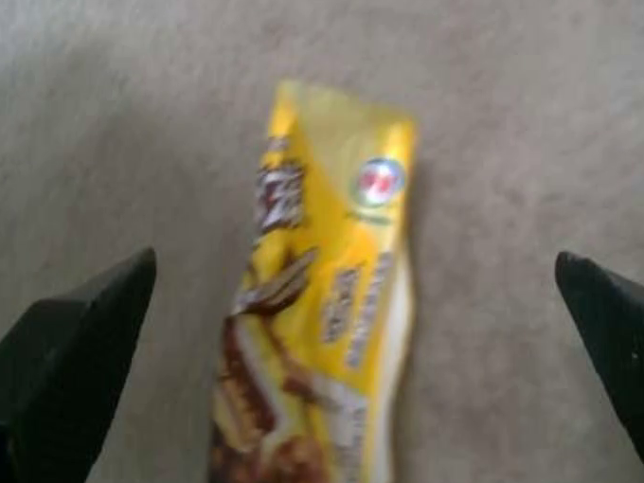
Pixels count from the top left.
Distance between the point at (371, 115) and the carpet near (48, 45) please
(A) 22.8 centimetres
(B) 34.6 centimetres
A
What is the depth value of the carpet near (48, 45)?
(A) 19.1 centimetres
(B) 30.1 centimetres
B
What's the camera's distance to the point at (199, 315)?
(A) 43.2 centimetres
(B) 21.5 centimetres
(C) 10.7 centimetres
B
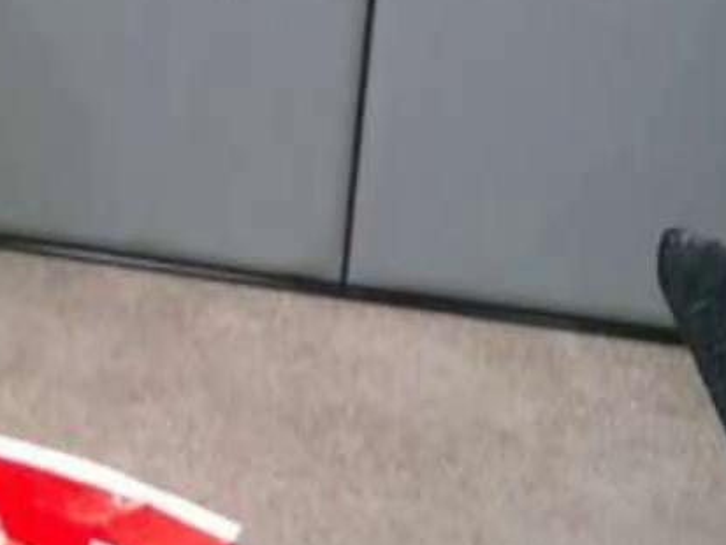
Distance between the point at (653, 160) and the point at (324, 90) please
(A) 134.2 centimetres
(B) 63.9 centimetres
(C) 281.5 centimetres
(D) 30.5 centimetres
D
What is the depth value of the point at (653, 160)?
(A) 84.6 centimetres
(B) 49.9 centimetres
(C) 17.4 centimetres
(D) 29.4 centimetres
A
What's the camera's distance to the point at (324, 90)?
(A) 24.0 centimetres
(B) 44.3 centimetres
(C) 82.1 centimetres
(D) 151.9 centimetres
C
